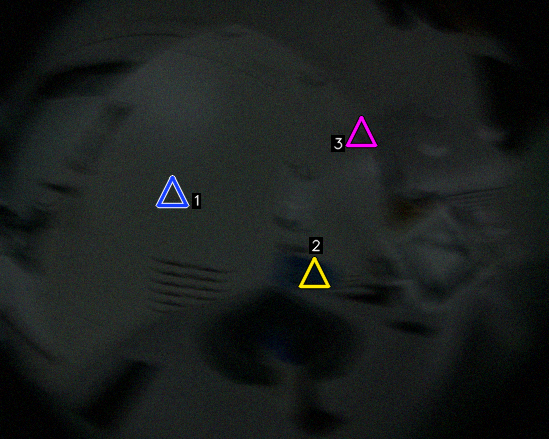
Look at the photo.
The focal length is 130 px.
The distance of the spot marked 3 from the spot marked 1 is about sixty-five centimetres.
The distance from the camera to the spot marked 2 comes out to fourteen centimetres.
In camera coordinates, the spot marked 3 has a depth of forty-two centimetres.
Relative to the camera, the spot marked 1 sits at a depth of eleven centimetres.
